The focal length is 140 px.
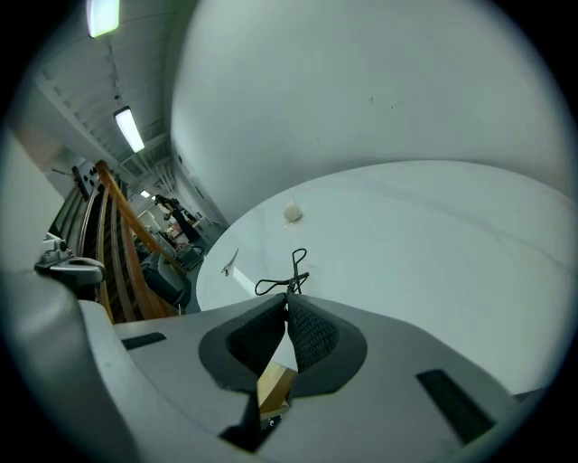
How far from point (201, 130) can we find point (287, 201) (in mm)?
1322

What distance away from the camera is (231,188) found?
1425 mm

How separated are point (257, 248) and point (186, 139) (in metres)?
2.08

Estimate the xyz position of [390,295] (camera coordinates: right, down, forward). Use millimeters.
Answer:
(115, 75, 125)

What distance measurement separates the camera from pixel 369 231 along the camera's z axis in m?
0.21

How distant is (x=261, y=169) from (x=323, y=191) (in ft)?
2.05

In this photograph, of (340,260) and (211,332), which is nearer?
(211,332)

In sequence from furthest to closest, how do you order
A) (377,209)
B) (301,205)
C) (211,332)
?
(301,205), (377,209), (211,332)

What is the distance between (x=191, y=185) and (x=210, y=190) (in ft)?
4.33

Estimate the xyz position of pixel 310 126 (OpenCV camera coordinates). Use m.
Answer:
(0.088, -0.428, 0.483)

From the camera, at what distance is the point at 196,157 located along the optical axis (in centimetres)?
153.4

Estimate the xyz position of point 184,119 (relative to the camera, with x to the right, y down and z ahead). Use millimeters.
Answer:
(-1193, -1253, 1070)

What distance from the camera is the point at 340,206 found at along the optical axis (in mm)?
310

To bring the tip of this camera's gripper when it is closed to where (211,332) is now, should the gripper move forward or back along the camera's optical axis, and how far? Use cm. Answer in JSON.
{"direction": "back", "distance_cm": 5.5}

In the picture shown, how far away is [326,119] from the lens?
425 millimetres

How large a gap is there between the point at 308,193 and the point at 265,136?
1.615ft

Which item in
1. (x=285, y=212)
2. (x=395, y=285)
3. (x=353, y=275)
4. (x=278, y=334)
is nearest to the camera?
(x=278, y=334)

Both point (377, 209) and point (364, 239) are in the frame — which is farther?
point (377, 209)

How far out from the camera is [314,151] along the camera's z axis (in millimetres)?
553

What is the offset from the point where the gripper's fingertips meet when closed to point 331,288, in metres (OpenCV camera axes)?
(0.063, 0.025, 0.060)

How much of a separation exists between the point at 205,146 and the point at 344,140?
1429mm

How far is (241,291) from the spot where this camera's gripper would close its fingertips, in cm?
15.8

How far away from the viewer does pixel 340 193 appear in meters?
0.36

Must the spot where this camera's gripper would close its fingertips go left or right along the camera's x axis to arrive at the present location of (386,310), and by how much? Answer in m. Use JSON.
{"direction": "right", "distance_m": 0.111}

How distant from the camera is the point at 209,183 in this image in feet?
5.94

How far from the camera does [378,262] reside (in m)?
0.16

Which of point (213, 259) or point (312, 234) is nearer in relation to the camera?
point (312, 234)
